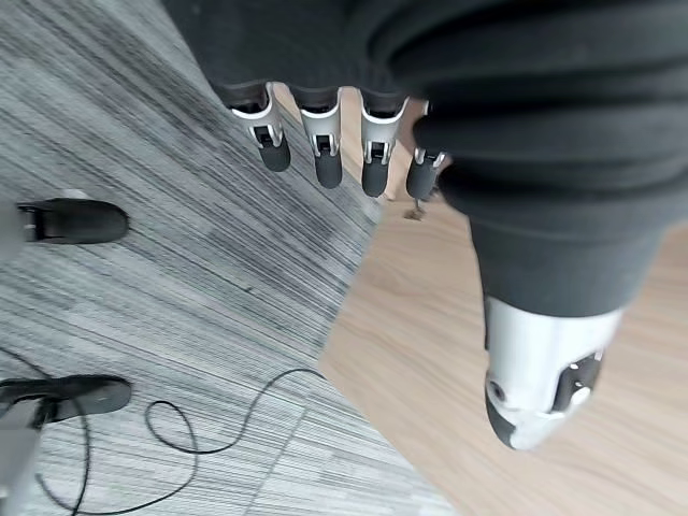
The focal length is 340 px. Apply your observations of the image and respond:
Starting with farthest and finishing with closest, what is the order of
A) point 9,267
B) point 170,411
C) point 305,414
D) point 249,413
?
point 305,414 > point 249,413 > point 170,411 > point 9,267

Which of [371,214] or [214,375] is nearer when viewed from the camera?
[214,375]

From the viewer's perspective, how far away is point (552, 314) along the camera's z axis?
67mm

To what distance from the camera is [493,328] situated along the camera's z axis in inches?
3.09

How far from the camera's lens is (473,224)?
0.239 ft

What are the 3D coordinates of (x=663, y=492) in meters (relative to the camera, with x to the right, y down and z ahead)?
(0.290, 0.200, 0.303)

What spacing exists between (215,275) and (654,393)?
0.649 metres

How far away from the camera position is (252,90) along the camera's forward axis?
10.4 centimetres

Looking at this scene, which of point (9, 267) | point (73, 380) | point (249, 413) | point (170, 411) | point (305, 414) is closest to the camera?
point (9, 267)

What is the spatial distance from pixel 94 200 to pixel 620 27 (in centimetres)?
64.4

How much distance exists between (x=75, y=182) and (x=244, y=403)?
1.687 ft

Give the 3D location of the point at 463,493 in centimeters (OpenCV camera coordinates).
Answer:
(14.7, 28.2, 43.5)

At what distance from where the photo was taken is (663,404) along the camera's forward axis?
326 millimetres

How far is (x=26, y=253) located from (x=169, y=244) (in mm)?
186

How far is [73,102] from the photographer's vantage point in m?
0.475

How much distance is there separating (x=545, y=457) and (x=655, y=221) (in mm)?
430

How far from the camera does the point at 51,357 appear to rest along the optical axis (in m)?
0.531

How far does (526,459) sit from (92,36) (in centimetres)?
80.6

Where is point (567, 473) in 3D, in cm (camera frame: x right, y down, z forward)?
(23.6, 21.4, 36.4)

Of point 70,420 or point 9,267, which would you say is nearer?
point 9,267

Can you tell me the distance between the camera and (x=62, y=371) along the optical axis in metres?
0.544

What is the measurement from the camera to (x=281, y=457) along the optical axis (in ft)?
2.717

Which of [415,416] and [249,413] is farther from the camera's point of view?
[249,413]
